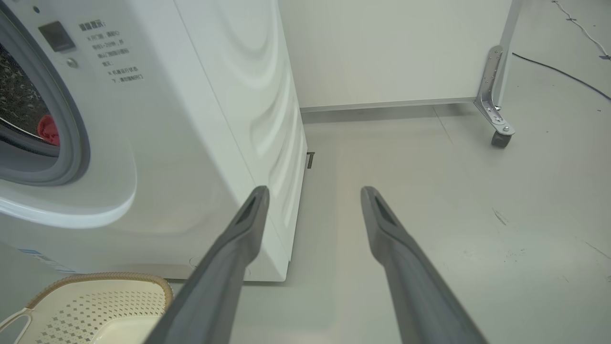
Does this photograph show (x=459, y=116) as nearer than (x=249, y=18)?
No

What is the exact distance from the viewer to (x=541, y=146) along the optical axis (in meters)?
0.615

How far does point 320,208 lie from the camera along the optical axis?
58.2 cm

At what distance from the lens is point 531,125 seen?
0.684 metres

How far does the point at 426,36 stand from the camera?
62.3 centimetres

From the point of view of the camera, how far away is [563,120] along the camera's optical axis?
679 millimetres

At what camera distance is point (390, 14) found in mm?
598

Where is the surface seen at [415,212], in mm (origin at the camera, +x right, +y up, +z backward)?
(251, -96, -528)

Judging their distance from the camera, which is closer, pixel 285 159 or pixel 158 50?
pixel 158 50

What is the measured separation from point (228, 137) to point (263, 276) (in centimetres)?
27.6

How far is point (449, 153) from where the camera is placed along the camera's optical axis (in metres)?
0.654

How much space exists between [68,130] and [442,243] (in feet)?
1.981

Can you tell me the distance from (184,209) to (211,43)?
195 millimetres

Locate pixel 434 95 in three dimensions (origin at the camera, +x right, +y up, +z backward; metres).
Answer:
(0.414, 0.238, -0.736)

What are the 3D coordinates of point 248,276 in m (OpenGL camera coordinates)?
(-0.101, -0.194, -0.426)

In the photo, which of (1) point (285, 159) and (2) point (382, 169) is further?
(2) point (382, 169)

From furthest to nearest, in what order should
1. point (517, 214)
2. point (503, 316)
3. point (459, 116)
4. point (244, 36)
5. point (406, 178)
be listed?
1. point (459, 116)
2. point (406, 178)
3. point (517, 214)
4. point (503, 316)
5. point (244, 36)

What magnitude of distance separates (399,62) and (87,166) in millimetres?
746

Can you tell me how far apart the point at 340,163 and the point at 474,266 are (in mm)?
397

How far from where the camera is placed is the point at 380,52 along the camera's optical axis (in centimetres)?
66.8

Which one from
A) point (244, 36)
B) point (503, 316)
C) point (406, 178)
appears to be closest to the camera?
point (244, 36)

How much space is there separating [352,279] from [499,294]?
243mm

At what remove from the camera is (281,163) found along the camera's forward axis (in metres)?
0.453
